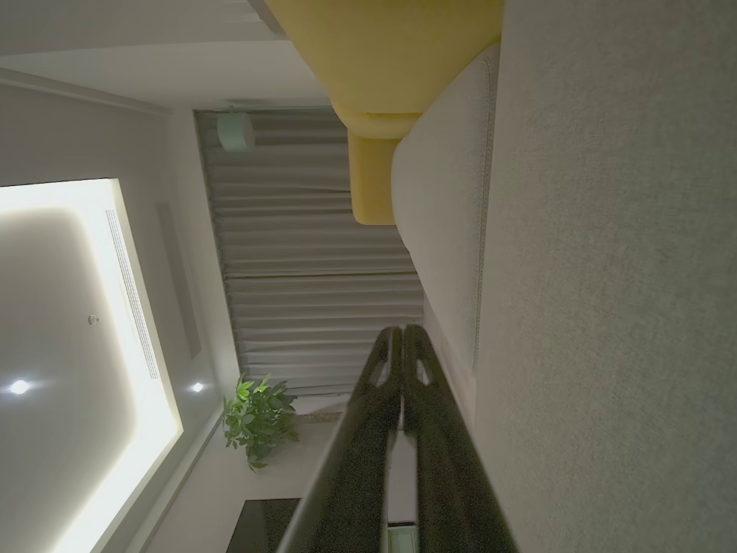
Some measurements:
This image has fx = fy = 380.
Q1. What's the extra depth of the surface at [318, 347] beyond the surface at [237, 94]? Reply in plain English.
A1. 1.35 m farther.

Q2. What's the extra depth of the surface at [306, 405] beyond the surface at [94, 338]? Reply in plain English.
A2. 1.54 m farther.

Q3. What's the extra depth of the surface at [104, 407] beyond the surface at [48, 21]? Reply in plain English.
A3. 1.00 m farther.

Q4. From where this photo was taken, how far away is the surface at [112, 95]? Reply in plain English.
A4. Roughly 2.80 m.

Q5. I want to know how far the surface at [318, 347] is from the surface at [94, 338]. Reply in plain English.
A5. I get 2.09 m.

